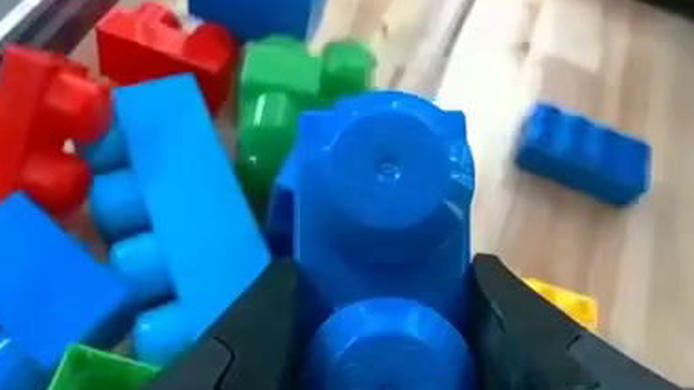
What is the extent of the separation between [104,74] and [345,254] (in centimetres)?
24.2

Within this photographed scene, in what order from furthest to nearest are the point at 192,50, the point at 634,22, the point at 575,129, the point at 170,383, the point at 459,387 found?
the point at 634,22, the point at 575,129, the point at 192,50, the point at 459,387, the point at 170,383

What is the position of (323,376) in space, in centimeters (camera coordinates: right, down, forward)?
(-0.3, 2.5, 8.2)

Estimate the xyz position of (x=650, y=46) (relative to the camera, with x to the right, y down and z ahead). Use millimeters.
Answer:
(197, -96, 394)

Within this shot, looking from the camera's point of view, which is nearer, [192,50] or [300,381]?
[300,381]

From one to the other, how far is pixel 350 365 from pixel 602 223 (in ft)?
0.88

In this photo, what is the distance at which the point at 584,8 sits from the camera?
0.40 metres

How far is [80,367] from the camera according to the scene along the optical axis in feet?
0.59

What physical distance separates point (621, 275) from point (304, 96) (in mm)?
179

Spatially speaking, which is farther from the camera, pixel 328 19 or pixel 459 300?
pixel 328 19

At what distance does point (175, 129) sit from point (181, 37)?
57mm

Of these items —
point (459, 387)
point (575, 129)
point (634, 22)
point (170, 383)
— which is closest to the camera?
point (170, 383)

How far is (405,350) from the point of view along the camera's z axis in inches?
3.19

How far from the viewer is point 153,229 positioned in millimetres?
226

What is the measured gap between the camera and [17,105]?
0.716 feet

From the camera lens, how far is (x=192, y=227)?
0.23 metres

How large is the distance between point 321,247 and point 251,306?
0.01 metres

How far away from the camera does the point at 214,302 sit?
0.704 feet

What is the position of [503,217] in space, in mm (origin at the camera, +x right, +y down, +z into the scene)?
(78, 12, 304)

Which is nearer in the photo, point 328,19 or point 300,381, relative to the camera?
point 300,381

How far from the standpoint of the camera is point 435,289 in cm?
9.3

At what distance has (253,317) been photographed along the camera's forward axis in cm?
8.0

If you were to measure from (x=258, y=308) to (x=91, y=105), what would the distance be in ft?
0.59
